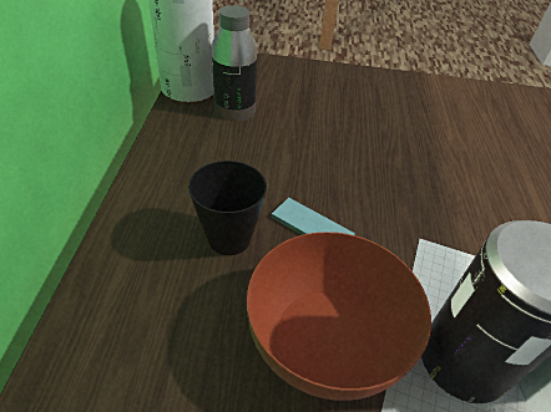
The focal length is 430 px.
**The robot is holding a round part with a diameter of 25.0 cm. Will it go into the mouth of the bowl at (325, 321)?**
no

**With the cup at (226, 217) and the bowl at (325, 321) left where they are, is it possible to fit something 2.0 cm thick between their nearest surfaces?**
yes

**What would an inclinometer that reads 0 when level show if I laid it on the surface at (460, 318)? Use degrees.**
~90°

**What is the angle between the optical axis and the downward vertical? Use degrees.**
~46°

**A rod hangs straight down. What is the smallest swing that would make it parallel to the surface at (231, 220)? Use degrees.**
~9°

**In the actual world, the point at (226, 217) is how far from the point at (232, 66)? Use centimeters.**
~21.0 cm

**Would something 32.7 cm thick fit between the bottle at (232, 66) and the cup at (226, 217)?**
no

